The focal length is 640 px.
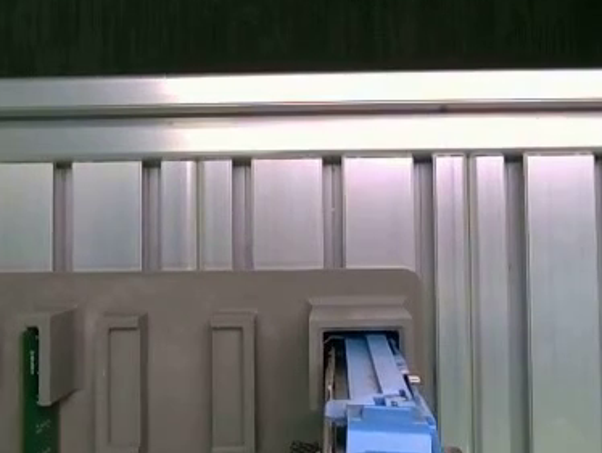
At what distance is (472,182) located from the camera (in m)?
0.276

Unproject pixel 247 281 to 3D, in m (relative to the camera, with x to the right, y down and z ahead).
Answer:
(-0.022, 0.023, 0.272)

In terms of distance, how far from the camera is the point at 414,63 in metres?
1.070

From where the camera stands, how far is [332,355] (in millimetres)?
225

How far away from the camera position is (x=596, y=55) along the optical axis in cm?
105.1

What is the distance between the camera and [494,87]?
0.894 feet

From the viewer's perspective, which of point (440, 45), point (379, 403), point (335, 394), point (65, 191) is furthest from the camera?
point (440, 45)

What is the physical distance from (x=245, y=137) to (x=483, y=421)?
161 mm

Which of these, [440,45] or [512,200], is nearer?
[512,200]

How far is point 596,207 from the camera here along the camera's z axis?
273 mm

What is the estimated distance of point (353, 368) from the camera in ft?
0.623

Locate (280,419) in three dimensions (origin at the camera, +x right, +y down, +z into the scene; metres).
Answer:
(-0.008, 0.080, 0.271)

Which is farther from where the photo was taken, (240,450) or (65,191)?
(65,191)

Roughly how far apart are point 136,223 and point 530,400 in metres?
0.188

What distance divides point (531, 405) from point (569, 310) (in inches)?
1.74

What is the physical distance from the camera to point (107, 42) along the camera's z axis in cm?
110.3

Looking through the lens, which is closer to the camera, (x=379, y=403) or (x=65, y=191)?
(x=379, y=403)

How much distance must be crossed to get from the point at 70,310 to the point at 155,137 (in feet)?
0.266

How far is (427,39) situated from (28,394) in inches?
37.58

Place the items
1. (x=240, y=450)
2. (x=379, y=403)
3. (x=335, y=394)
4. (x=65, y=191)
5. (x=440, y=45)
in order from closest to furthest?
1. (x=379, y=403)
2. (x=335, y=394)
3. (x=240, y=450)
4. (x=65, y=191)
5. (x=440, y=45)

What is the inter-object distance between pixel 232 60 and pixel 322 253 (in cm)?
87.2

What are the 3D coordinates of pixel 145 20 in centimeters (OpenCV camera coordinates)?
(-26.9, -35.8, 109.8)

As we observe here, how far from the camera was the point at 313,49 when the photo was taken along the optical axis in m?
1.079
